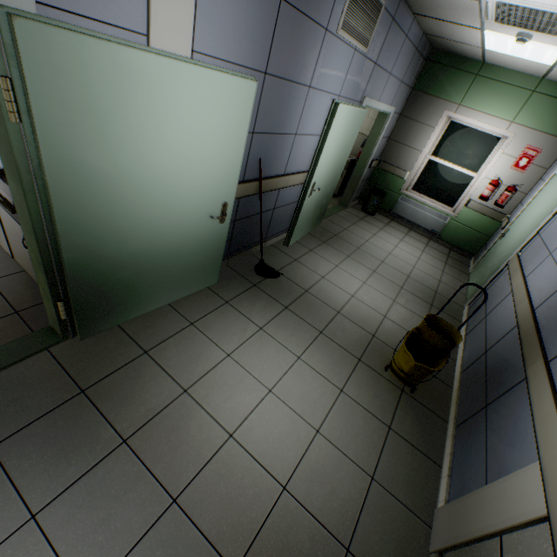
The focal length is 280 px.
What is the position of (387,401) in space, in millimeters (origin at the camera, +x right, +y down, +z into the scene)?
(1057, 1192, 2695)

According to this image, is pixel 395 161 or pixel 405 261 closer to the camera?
pixel 405 261

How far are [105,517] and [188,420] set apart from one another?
0.65 metres

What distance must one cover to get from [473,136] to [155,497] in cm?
757

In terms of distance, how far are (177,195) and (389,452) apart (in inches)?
106

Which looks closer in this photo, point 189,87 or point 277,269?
point 189,87

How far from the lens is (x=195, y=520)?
1.65 metres

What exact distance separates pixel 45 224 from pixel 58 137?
0.54m

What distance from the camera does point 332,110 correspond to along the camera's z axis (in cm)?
332

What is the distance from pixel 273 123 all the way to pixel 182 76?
1.36 meters

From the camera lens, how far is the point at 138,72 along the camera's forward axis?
1.52 meters

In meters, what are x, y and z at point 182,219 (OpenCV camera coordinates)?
(-0.81, -0.49, 2.34)

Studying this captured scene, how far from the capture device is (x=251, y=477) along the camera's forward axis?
74.7 inches

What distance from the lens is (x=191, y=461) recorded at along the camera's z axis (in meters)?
1.87

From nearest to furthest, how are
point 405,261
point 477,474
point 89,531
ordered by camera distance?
point 89,531, point 477,474, point 405,261

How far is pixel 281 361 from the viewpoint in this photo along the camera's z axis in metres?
2.71

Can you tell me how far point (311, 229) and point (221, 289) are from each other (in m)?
2.45

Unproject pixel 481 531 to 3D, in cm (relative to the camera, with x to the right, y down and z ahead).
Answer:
(115, 143, 157)

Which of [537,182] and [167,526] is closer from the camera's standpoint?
[167,526]

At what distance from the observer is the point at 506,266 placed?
13.0 feet

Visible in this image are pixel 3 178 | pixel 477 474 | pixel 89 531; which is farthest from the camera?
pixel 3 178

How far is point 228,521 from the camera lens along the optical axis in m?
1.68

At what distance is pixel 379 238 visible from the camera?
5879 millimetres
